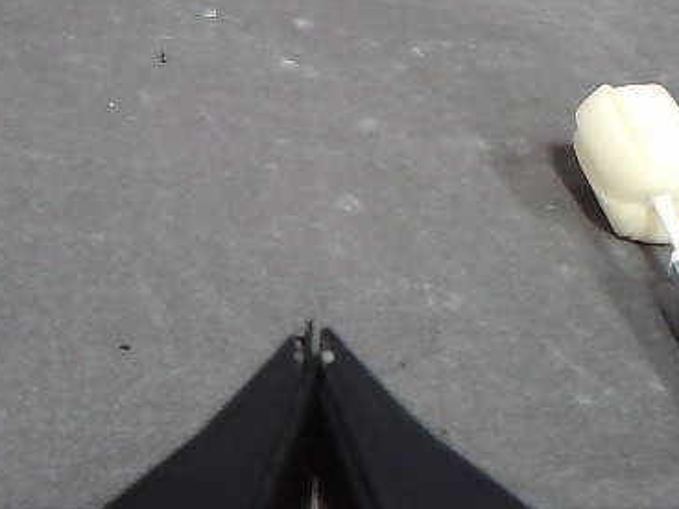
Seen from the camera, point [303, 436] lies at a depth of 110 mm.
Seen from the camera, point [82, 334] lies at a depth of 292 mm.
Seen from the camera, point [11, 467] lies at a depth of 246 mm.
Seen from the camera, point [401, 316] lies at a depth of 332 mm.
